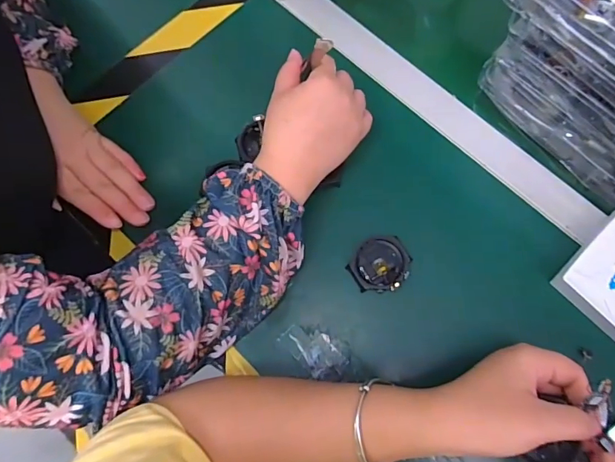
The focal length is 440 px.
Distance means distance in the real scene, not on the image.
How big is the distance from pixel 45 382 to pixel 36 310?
0.045m

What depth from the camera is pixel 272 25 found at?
48.2cm

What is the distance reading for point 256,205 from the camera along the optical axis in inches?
13.38

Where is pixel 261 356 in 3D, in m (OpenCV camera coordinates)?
(-0.038, 0.107, 0.379)

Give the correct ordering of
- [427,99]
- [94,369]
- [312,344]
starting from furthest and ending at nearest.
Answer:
[427,99]
[312,344]
[94,369]

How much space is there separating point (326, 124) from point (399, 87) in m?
0.127

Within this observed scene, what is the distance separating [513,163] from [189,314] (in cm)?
32.3

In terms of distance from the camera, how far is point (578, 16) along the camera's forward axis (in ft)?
0.992

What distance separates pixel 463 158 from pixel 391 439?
269mm

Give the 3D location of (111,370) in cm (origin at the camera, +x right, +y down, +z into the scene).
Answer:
(-13.1, 9.4, 31.1)

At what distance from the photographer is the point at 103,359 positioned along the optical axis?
1.010 ft

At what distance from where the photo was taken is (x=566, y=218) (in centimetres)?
39.1

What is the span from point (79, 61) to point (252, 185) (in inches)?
10.29

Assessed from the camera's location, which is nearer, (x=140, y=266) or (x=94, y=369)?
(x=94, y=369)

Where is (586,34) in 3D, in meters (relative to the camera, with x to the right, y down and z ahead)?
(0.204, -0.143, 0.301)

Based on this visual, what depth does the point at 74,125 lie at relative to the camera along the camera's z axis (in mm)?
419

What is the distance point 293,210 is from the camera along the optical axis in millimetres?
356

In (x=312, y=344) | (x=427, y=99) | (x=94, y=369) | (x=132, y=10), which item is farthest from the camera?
(x=132, y=10)

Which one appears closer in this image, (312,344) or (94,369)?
(94,369)

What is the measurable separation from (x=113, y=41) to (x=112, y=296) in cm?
29.4

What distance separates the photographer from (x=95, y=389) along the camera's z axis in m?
0.304

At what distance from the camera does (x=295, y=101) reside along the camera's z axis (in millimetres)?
362
